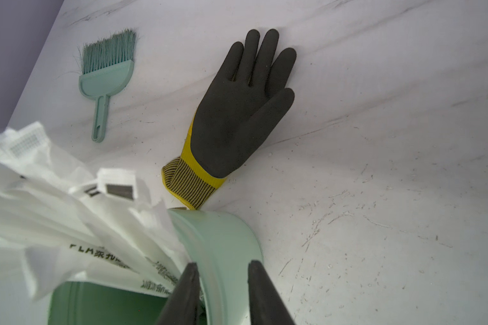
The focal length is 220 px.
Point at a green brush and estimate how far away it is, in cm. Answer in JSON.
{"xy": [107, 63], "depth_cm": 39.3}
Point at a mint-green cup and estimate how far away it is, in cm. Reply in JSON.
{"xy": [96, 315], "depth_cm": 14.5}
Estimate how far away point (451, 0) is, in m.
0.24
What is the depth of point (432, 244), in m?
0.20
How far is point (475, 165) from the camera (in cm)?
20.0
